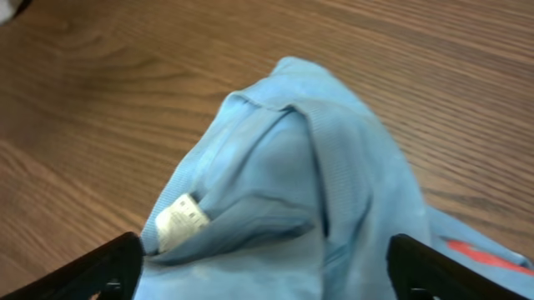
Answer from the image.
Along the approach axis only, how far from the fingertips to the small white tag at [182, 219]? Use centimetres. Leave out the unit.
5.5
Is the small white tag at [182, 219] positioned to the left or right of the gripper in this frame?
left
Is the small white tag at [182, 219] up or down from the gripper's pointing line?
down
